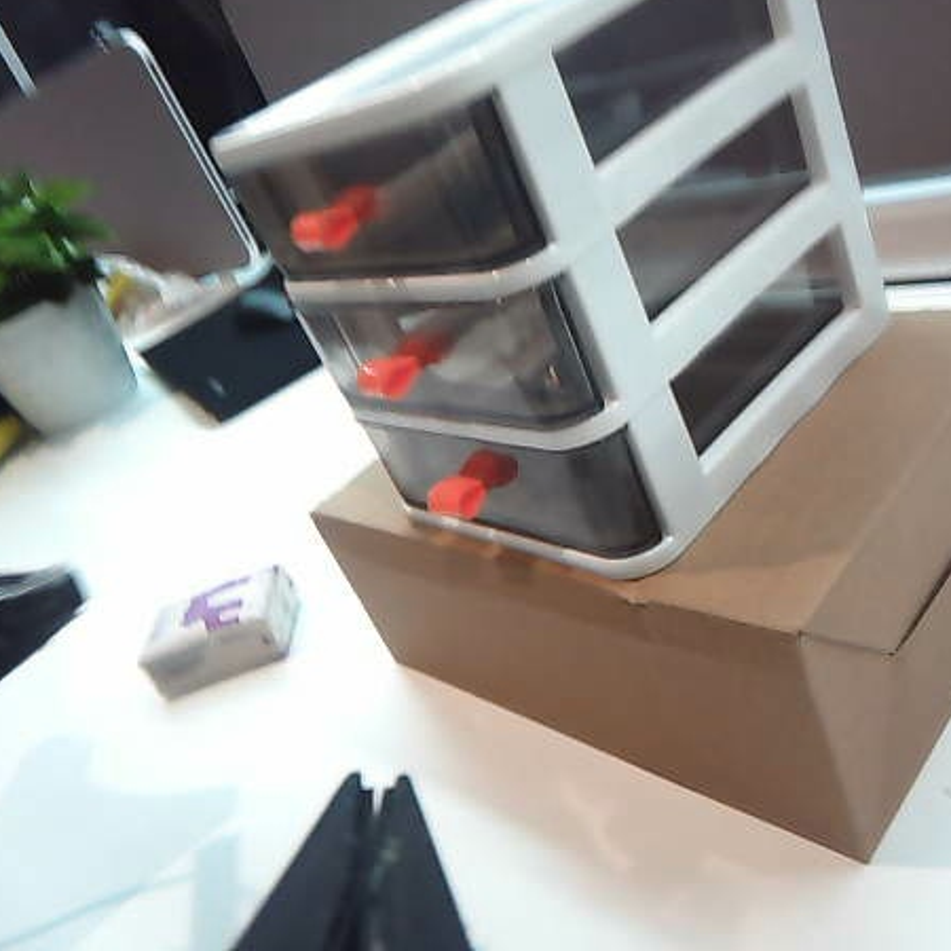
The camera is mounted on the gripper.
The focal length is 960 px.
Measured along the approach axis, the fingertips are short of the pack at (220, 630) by 12.0 in.
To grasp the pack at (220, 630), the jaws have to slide left.
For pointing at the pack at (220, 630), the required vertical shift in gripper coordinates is down.
